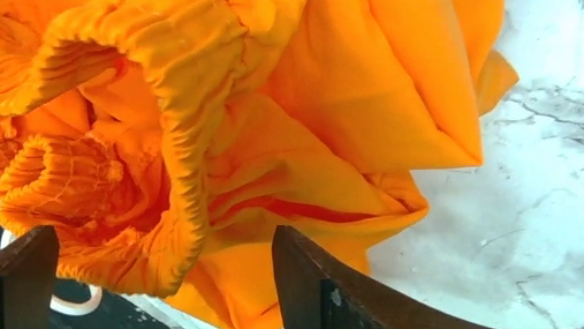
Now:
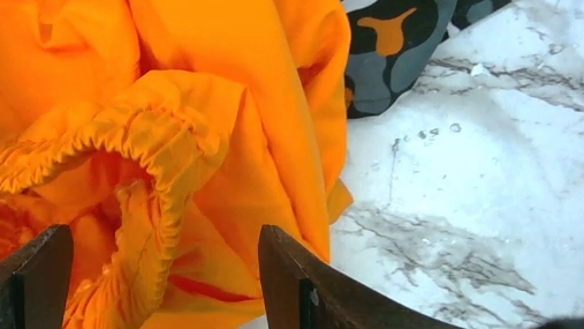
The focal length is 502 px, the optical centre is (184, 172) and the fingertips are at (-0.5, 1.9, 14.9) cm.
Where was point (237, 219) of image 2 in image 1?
[342, 118]
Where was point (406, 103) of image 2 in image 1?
out of view
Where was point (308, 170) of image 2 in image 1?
[435, 37]
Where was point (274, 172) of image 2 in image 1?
[385, 46]
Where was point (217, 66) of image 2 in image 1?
out of view
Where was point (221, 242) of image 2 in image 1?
[322, 151]
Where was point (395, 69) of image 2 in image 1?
out of view
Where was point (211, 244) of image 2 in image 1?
[304, 154]
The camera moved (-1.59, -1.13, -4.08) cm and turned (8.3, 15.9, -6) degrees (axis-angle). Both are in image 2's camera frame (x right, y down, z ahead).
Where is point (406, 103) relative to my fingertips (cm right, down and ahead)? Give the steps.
Same point in image 1: out of view, so can't triangulate
Depth: about 30.1 cm
Right of the camera = (x - centre x) * depth / focal length = (406 - 184) * 30.1 / 502 = 13.3 cm
Down from the camera = (y - centre y) * depth / focal length = (103 - 172) * 30.1 / 502 = -4.1 cm
Offset = (right, down, depth) - fingertips = (13.3, -4.1, 30.1) - (-0.5, 1.9, 14.9) = (13.8, -6.0, 15.2) cm
Would closing now pinch that exact spot? no
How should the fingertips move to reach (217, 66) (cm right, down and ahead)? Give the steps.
Same point in image 1: out of view, so can't triangulate
Depth: about 19.5 cm
Right of the camera = (x - centre x) * depth / focal length = (217 - 184) * 19.5 / 502 = 1.3 cm
Down from the camera = (y - centre y) * depth / focal length = (66 - 172) * 19.5 / 502 = -4.1 cm
Offset = (right, down, depth) - fingertips = (1.3, -4.1, 19.5) - (-0.5, 1.9, 14.9) = (1.8, -6.0, 4.6) cm
Would closing now pinch that exact spot? no
